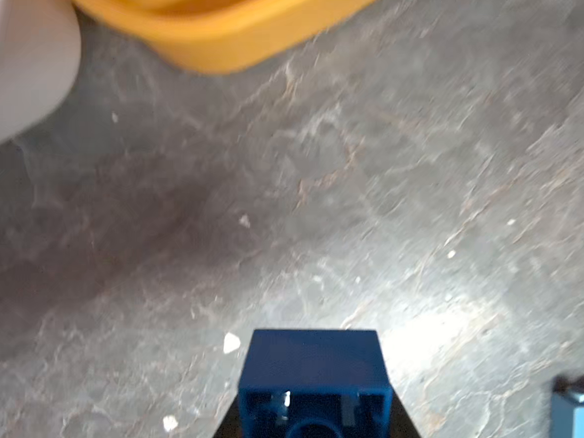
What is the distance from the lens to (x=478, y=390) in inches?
7.21

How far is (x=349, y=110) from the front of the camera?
176mm

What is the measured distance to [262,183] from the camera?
0.176 metres

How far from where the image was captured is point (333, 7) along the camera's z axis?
0.143 m

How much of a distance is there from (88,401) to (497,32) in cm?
28.2

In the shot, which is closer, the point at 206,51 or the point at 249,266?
the point at 206,51

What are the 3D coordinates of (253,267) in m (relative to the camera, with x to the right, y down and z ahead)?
(-0.019, 0.023, 0.178)

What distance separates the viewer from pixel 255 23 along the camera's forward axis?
11.0 centimetres

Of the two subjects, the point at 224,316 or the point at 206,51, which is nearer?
the point at 206,51

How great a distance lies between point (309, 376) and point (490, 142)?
16.7 cm

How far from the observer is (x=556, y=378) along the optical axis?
18.4 centimetres

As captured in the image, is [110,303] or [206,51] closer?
[206,51]

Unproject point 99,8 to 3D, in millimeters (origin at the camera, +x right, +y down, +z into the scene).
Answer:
(-59, -61, 106)

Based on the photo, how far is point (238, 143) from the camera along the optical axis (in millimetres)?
175

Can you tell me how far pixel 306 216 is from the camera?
0.177m

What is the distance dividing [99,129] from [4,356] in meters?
0.114

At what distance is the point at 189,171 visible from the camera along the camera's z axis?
0.575 ft

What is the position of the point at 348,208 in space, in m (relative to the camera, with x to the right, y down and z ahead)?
(0.031, -0.006, 0.178)

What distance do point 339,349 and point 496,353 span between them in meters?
0.153

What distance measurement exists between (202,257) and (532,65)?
20.6 cm

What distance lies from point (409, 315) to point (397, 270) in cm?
2.5
